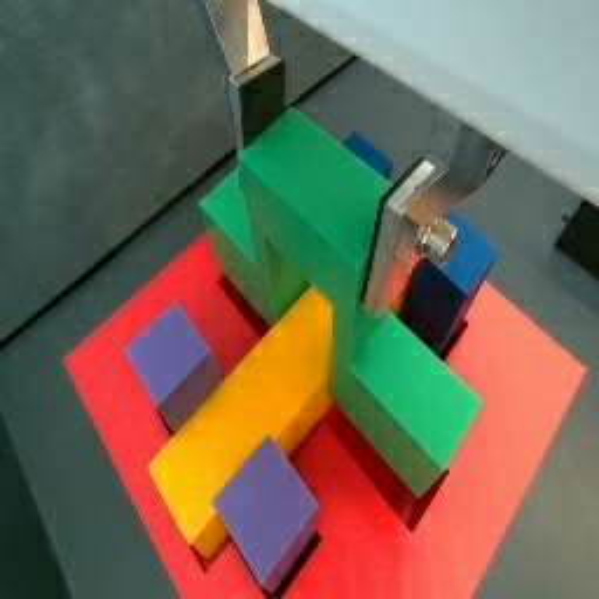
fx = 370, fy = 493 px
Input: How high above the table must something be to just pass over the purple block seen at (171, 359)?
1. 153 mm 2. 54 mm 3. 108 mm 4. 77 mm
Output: 3
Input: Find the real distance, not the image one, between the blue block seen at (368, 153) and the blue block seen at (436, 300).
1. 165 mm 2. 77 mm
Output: 2
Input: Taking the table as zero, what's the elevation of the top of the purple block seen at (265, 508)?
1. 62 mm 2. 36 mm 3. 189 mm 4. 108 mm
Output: 4
